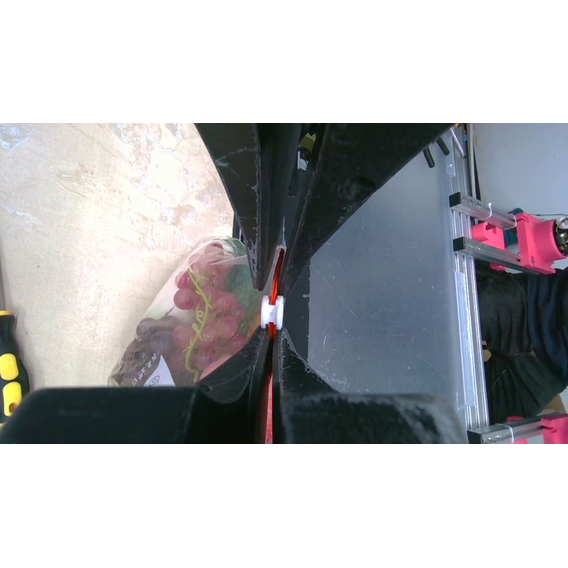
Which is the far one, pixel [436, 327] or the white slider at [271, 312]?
pixel [436, 327]
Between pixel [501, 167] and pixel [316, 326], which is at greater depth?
pixel [501, 167]
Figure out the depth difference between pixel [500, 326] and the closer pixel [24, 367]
583 mm
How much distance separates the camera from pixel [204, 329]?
236 mm
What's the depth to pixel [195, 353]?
229 mm
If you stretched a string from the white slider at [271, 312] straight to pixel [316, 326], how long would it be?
325 mm
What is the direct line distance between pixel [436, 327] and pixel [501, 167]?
2128 mm
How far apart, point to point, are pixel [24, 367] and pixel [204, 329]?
193 mm
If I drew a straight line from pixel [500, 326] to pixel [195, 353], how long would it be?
949 mm
